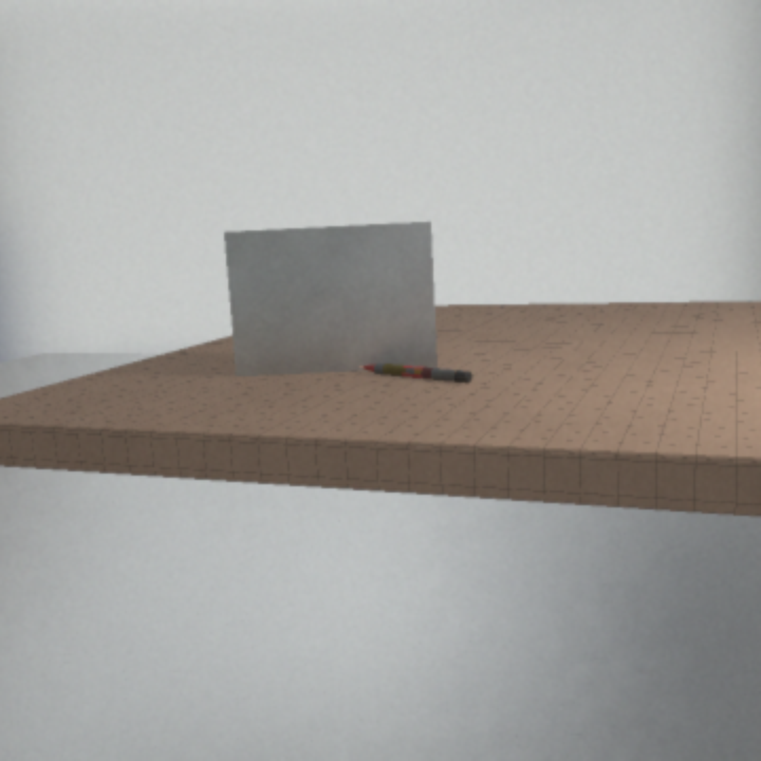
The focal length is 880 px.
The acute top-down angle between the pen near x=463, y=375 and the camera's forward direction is 48 degrees.
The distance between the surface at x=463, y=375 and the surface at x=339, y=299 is 133 mm.
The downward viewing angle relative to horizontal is 11 degrees.
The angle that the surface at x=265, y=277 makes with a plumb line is 0 degrees.
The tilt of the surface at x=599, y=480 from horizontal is 90 degrees.
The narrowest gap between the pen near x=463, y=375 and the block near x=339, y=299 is 7 mm.
